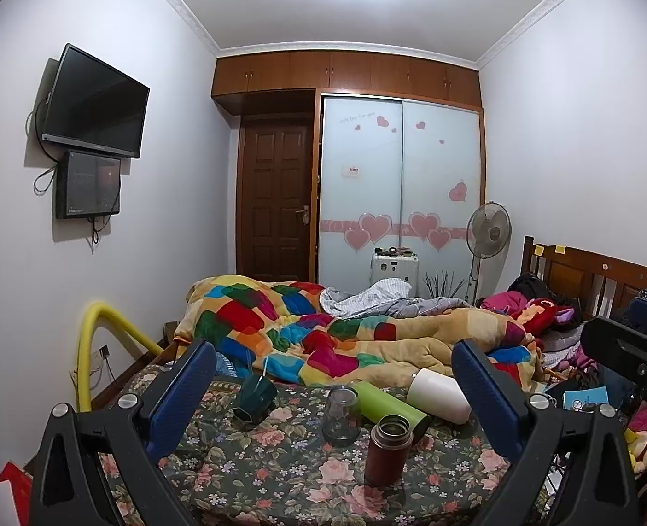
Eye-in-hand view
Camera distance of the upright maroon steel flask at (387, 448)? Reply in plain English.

It's roughly 30.7 centimetres from the lens.

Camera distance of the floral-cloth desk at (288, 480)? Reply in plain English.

It's roughly 34.6 centimetres from the lens.

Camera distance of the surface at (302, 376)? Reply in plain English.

It's roughly 77.4 centimetres from the lens.

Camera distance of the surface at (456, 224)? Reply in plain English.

It's roughly 232.0 centimetres from the lens.

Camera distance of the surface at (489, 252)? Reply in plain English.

It's roughly 184.2 centimetres from the lens.

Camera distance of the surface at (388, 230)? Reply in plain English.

It's roughly 237.9 centimetres from the lens.

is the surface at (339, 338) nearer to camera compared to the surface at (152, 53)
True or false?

true

